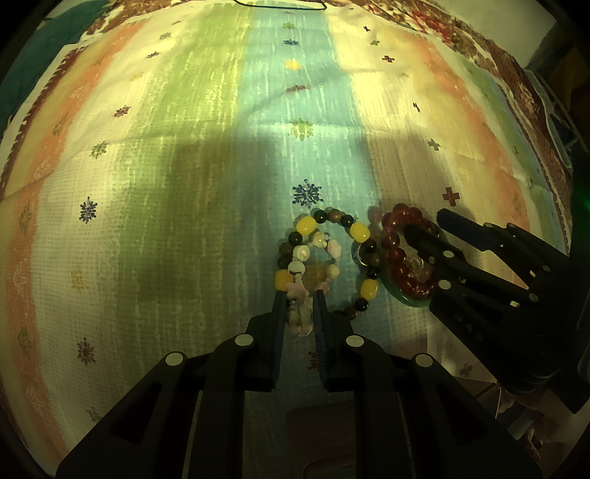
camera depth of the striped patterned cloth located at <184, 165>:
15 centimetres
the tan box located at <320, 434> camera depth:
12 centimetres
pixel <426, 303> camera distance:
15 centimetres
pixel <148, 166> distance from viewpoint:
15 centimetres
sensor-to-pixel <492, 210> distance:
20 centimetres
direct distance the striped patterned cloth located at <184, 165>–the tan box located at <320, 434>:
23 centimetres
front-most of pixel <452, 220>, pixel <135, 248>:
pixel <135, 248>
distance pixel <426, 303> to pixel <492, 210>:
16 centimetres
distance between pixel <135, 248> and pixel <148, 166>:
7 centimetres
